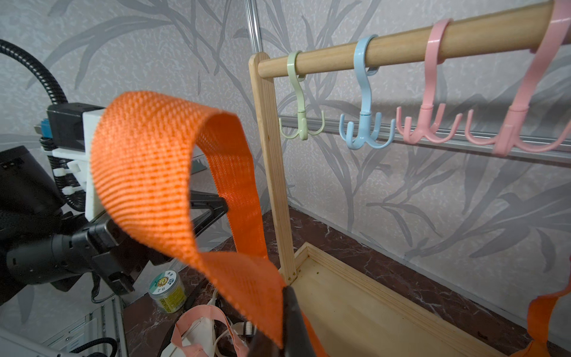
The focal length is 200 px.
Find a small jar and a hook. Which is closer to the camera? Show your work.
Small jar: at (167, 288), depth ≈ 57.4 cm
Hook: at (302, 131), depth ≈ 35.6 cm
Depths: 35.6 < 57.4
Closer to the camera: hook
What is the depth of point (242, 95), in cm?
79.6
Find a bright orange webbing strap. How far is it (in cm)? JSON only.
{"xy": [151, 127], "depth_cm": 6.2}
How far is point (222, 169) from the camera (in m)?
0.178
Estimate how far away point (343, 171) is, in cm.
71.4
